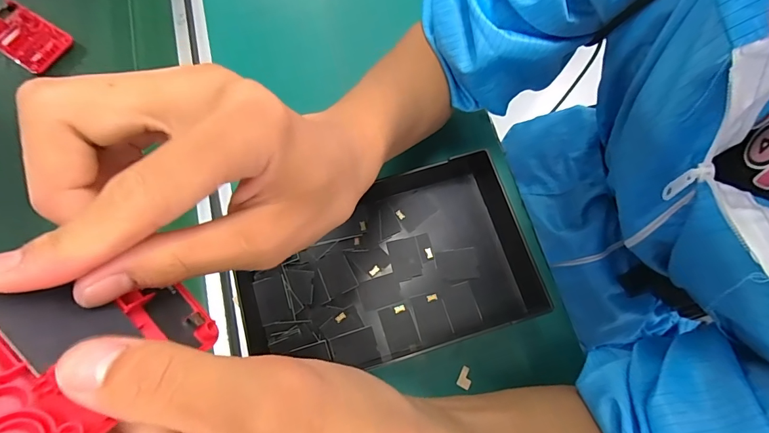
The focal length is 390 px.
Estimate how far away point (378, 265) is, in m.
0.364
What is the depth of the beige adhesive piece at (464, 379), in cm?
36.1
